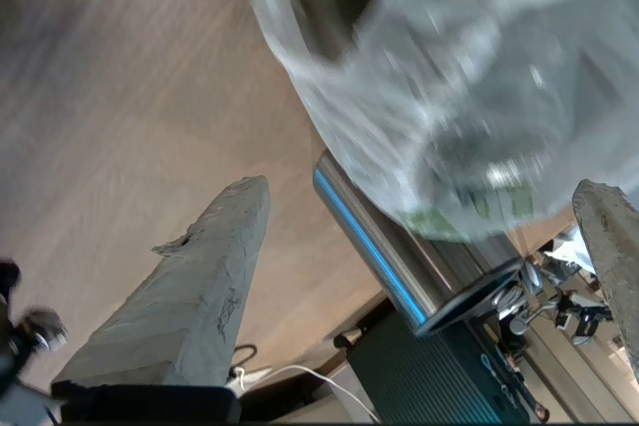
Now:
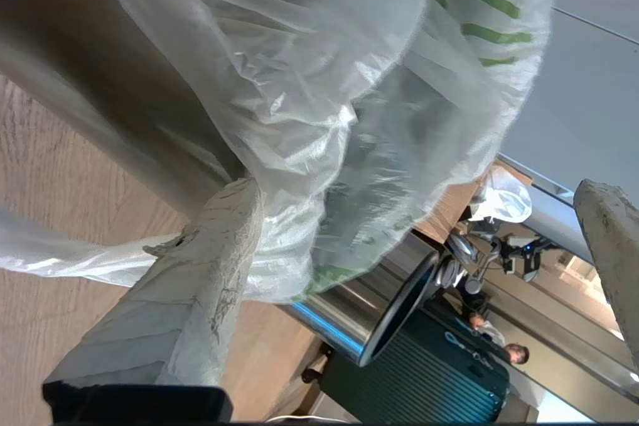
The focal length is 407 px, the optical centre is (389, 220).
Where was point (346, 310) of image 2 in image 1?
[420, 277]
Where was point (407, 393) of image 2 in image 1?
[425, 395]
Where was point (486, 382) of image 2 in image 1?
[506, 419]
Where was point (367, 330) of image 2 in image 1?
[434, 304]
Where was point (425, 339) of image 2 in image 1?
[460, 352]
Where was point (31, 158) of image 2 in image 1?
[239, 47]
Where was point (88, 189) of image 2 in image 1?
[262, 90]
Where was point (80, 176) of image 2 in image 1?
[262, 77]
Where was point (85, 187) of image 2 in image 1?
[261, 87]
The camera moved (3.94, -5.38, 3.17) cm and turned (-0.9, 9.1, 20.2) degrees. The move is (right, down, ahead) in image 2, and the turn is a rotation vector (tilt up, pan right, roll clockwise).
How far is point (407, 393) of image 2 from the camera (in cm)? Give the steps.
In image 1: (425, 395)
Lens distortion: small
Corrected for the turn = (425, 395) rotated by (0.9, -9.1, -20.2) degrees = (418, 374)
Shift in y = 374 - 393 = -19 px
Pixels from centre = 374 - 220 = 154 px
Depth = (focal length * move down - pixels from centre * move ahead) / shift = (407 * (-5.38) - 154 * 3.17) / (-19) = (-2189.66 - 488.18) / (-19) = -2677.84 / (-19) = 140.9 cm
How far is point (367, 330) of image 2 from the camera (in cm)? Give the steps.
In image 1: (434, 304)
Lens distortion: small
Corrected for the turn = (434, 304) rotated by (0.9, -9.1, -20.2) degrees = (395, 287)
Shift in y = 287 - 330 = -43 px
Pixels from centre = 287 - 220 = 67 px
Depth = (focal length * move down - pixels from centre * move ahead) / shift = (407 * (-5.38) - 67 * 3.17) / (-43) = (-2189.66 - 212.39) / (-43) = -2402.05 / (-43) = 55.9 cm
